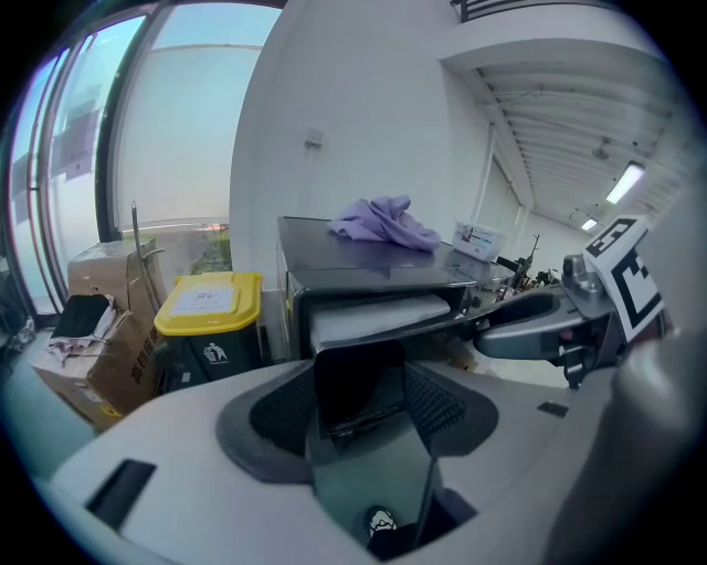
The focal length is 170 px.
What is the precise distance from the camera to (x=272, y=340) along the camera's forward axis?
2.750 ft

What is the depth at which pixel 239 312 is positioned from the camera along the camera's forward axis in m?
0.459

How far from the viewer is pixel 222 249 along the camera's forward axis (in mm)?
878

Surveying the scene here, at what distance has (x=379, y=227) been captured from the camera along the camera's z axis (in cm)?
31.7

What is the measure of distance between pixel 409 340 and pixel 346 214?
0.967 feet

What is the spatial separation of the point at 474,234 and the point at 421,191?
3.132 feet

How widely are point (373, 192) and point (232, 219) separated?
0.793m

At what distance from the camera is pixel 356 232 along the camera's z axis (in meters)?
0.306

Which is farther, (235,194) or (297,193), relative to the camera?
(297,193)

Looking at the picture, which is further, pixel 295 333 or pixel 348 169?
pixel 348 169

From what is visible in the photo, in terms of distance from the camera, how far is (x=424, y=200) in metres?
1.210

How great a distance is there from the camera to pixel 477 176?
1528mm

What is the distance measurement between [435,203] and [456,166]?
508 mm

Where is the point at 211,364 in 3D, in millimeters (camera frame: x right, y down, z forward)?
(-560, 325, 477)

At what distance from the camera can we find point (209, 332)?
0.395 metres

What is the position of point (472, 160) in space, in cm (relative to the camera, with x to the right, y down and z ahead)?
(125.4, -131.6, 136.4)

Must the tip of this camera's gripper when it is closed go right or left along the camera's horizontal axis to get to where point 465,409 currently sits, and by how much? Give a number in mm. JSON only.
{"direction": "right", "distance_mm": 33}

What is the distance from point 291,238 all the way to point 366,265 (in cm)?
10.4

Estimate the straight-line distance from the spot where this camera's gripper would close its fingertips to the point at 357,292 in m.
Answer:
0.046

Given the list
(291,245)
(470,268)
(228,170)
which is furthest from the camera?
(228,170)

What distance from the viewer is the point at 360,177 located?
0.874m

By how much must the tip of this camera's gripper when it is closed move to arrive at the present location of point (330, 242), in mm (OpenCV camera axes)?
(-42, -103, 97)

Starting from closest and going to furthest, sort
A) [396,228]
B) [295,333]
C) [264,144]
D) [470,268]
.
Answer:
1. [295,333]
2. [470,268]
3. [396,228]
4. [264,144]

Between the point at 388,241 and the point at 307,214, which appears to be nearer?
the point at 388,241

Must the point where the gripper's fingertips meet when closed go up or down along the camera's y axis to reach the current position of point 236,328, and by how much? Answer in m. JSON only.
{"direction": "down", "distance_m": 0.096}

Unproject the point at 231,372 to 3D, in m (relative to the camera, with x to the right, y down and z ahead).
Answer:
(-0.522, 0.382, 0.540)

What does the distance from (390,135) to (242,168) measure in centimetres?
87.2
